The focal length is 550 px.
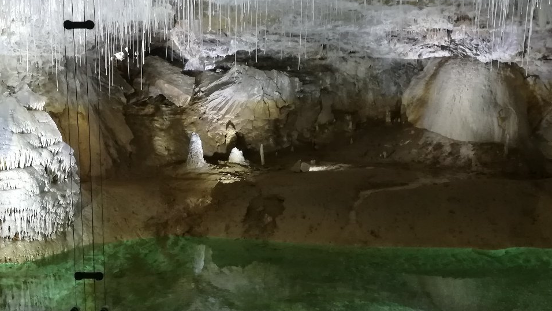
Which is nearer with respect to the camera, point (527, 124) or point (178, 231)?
point (178, 231)

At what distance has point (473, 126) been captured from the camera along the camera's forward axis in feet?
32.3

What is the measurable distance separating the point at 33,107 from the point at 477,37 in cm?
763

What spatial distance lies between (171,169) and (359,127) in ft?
13.9

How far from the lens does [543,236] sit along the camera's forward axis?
23.5ft

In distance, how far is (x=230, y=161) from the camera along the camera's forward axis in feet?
33.0

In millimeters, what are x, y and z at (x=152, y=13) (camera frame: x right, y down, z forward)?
(-1840, -2118, 8128)

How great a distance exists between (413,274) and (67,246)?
13.6ft

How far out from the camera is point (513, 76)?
10223 millimetres

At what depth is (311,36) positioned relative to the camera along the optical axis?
10691 millimetres

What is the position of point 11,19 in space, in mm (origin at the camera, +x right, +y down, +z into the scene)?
(-3533, -1811, 7185)

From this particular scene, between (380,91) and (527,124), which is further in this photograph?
(380,91)

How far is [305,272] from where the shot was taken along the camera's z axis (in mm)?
6312

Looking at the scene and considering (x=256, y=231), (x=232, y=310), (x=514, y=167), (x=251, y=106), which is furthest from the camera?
(x=251, y=106)

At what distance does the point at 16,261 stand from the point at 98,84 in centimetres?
476

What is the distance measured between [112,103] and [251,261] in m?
5.07

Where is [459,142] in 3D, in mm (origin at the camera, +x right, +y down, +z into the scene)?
(3214, -231, 9784)

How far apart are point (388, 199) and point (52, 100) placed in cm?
535

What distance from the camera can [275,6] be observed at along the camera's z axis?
830 cm

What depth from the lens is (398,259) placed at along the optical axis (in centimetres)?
680

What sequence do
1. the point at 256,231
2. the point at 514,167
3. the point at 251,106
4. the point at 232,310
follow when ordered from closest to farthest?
the point at 232,310 < the point at 256,231 < the point at 514,167 < the point at 251,106

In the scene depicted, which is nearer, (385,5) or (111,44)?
(385,5)

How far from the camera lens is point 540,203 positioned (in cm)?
758
